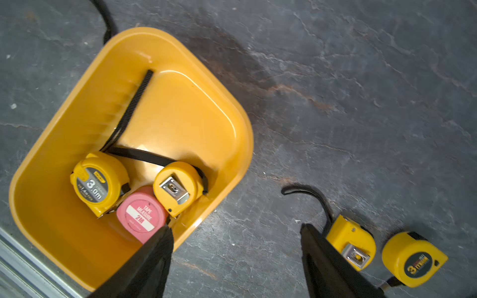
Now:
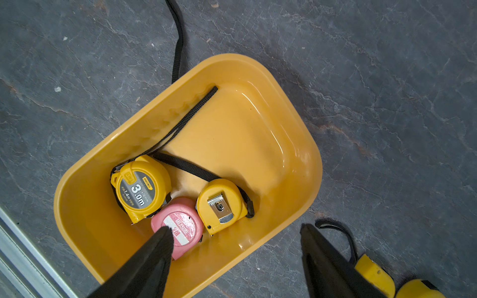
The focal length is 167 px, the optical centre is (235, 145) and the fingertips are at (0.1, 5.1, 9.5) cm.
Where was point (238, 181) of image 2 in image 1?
[194, 161]
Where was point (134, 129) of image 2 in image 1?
[69, 127]
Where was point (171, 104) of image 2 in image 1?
[99, 97]
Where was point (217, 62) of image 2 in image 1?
[122, 40]
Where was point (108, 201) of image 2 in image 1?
[74, 200]
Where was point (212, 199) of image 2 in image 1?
[163, 182]
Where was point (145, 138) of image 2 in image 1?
[93, 135]
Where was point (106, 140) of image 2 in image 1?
[40, 140]
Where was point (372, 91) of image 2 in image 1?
[318, 38]
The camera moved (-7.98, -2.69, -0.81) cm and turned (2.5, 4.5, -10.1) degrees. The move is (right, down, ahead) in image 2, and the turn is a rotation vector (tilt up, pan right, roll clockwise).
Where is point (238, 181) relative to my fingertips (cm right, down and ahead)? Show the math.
Same point in image 1: (194, 161)
Lens distortion: small
Without the rotation = (194, 161) rotated by (-2.5, -4.5, 10.1) degrees = (177, 160)
Shift in x = 177 - 238 = -61 px
Pixels from centre = 177 - 235 = -58 px
Depth = (focal length · move right - pixels from centre · move ahead) / shift = (167 · (-7.98) - (-58) · (-0.81)) / (-61) = (-1332.66 - 46.98) / (-61) = -1379.64 / (-61) = 22.6 cm
Right of the camera ≈ 0.5 cm
Down from the camera ≈ 4.5 cm
Offset = (right, down, depth) - fingertips = (0.5, 4.5, 22.6) - (0.1, 5.1, 9.5) = (0.4, -0.6, 13.1) cm
Between the fingers? no
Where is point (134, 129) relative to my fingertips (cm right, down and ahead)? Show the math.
Same point in image 1: (69, 127)
Lens distortion: small
Without the rotation = (69, 127) rotated by (-2.5, -4.5, 10.1) degrees = (48, 101)
Shift in x = 48 - 134 = -86 px
Pixels from centre = 48 - 235 = -187 px
Depth = (focal length · move right - pixels from centre · move ahead) / shift = (167 · (-7.98) - (-187) · (-0.81)) / (-86) = (-1332.66 - 151.47) / (-86) = -1484.13 / (-86) = 17.3 cm
Right of the camera = (x - centre x) · depth / focal length = (134 - 235) · 17.3 / 167 = -10.5 cm
Down from the camera = (y - centre y) · depth / focal length = (129 - 145) · 17.3 / 167 = -1.7 cm
Offset = (right, down, depth) - fingertips = (-10.5, -1.7, 17.3) - (0.1, 5.1, 9.5) = (-10.6, -6.8, 7.8) cm
Between the fingers? no
